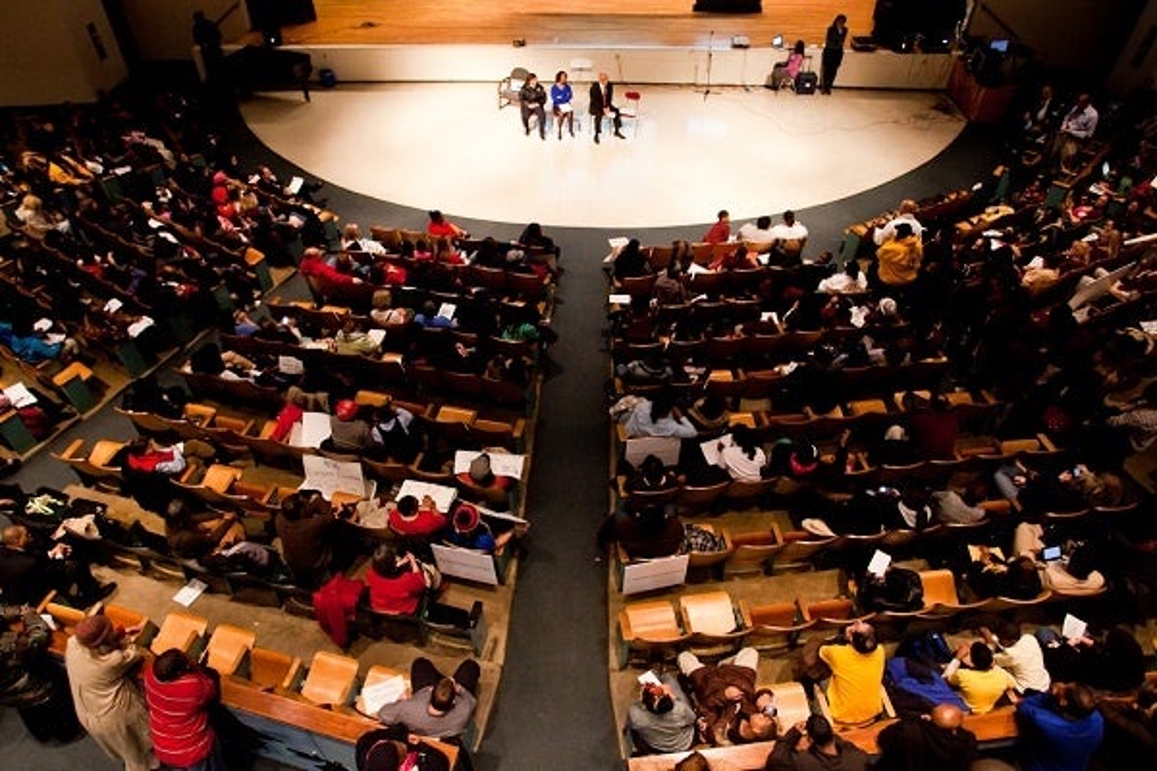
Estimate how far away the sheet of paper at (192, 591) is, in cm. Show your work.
Edge pixels: (201, 581), (178, 605)
Physical size ≈ 28.2 cm
Size in pixels = √((201 - 178)² + (605 - 581)²) = 33 px
Focal length ≈ 720 px
Depth = focal length · physical size / size in pixels = 720 · 28.2 / 33 = 615.3 cm
